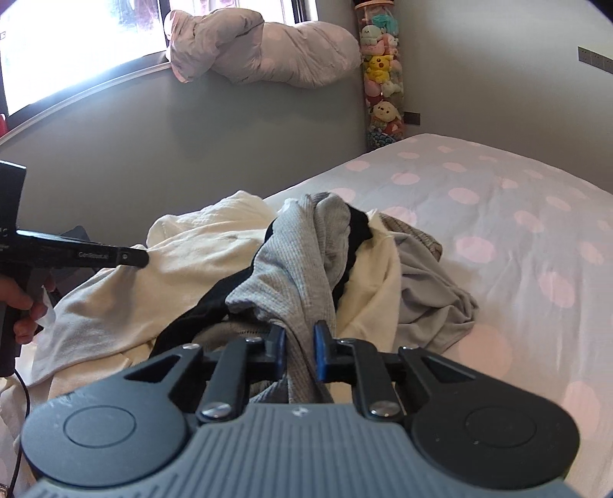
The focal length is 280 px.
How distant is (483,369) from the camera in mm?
236

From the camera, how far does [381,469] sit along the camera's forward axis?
0.038m

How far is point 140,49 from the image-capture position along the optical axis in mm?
906

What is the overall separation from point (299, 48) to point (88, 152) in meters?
1.123

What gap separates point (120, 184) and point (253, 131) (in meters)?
0.715

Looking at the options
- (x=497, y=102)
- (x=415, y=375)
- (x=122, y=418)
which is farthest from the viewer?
(x=497, y=102)

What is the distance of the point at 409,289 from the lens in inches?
11.18

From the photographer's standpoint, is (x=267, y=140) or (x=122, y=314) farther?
(x=267, y=140)

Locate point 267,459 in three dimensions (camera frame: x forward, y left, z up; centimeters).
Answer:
(4.2, 0.6, -3.6)

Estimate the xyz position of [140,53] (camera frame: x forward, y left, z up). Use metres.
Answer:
(0.914, 0.750, 0.951)

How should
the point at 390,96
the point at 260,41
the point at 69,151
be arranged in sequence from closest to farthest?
the point at 69,151
the point at 260,41
the point at 390,96

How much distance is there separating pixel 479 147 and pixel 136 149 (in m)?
1.341

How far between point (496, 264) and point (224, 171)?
1.289m

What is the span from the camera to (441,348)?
0.265 metres

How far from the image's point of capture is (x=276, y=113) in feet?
4.611

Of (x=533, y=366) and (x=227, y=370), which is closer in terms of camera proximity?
(x=227, y=370)

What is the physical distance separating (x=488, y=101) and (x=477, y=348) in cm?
173.5

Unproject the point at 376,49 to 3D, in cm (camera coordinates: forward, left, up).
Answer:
(143.5, -48.1, 133.3)

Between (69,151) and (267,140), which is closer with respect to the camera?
(69,151)

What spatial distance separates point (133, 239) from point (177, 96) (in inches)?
26.82

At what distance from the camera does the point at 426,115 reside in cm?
166.4

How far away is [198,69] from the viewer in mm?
856

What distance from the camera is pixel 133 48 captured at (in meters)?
0.883
